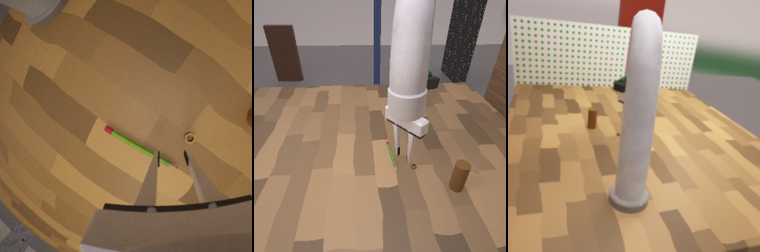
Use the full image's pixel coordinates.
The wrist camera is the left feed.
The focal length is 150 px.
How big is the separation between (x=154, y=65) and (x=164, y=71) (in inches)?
0.59

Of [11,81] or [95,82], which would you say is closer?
[95,82]

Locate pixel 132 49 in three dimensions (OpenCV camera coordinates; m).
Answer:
(0.004, -0.093, 0.162)

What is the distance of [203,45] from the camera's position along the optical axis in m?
0.14

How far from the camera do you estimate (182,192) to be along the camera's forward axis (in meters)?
0.19

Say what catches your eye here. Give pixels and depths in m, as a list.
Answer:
- nut (191, 140): 0.165 m
- pencil (137, 146): 0.177 m

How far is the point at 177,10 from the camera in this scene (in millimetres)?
137

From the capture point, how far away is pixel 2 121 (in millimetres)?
246

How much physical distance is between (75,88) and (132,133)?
0.10m

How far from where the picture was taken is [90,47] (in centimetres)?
17.3

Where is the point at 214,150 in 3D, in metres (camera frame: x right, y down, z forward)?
(0.113, 0.033, 0.164)

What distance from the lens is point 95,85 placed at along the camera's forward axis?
0.595 ft

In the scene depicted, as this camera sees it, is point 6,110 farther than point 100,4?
Yes

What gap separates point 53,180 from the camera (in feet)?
0.78

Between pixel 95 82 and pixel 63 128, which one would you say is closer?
pixel 95 82

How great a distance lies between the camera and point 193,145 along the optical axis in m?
0.17

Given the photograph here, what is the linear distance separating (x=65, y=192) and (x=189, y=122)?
0.24m

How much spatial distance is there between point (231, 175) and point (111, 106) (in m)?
0.20
